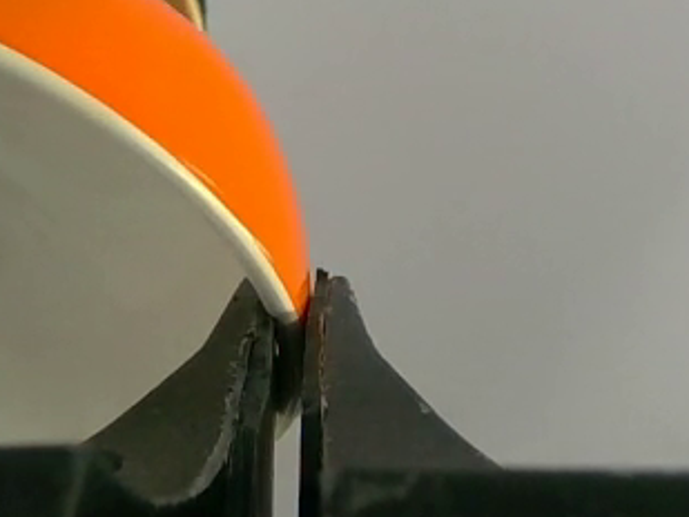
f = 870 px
I want to know how far the spot at pixel (382,63) is from the camera. (in centimeters) Roughly is fine. Tell me briefly.
Answer:
Around 57 cm.
In this picture, how far from the camera is the spot at pixel (163,170), in centimeters? Roughly is fine. Tell me briefly.
Answer:
About 11 cm from the camera.
The spot at pixel (112,268) — depth, in centimeters? Roughly is fine. Tell me briefly.
Answer:
About 17 cm from the camera.
Compared with the spot at pixel (462,455), is the spot at pixel (400,63) farther from the camera? Reply YES or NO.
Answer:
YES
